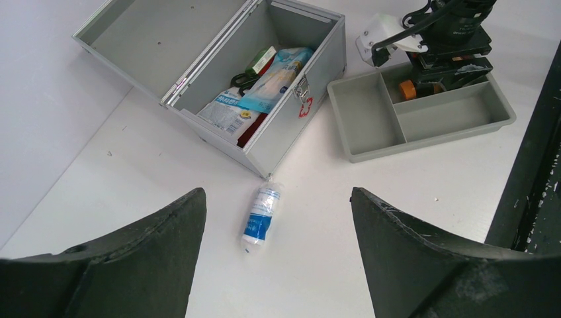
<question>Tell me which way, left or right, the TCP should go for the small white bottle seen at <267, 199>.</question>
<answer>left</answer>
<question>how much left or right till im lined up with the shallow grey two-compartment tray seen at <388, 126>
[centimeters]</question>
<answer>17.2 cm right</answer>
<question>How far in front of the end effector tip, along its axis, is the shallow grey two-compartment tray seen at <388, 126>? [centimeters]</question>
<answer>approx. 24.9 cm</answer>
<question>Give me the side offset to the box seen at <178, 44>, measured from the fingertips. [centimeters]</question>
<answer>16.8 cm left</answer>
